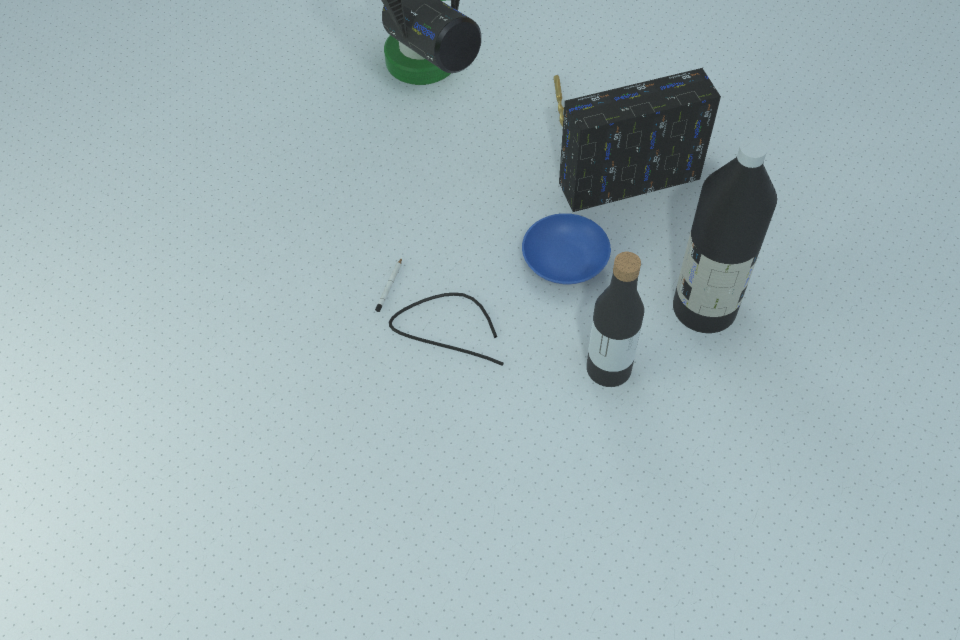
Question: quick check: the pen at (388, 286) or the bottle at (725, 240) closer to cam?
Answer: The bottle

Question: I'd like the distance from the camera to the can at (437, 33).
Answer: Roughly 3.6 feet

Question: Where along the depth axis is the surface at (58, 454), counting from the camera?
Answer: Roughly 4.0 feet

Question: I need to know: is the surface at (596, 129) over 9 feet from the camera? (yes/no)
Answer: No

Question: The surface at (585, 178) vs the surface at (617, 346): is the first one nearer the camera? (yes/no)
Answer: No

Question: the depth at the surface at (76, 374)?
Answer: Roughly 4.2 feet

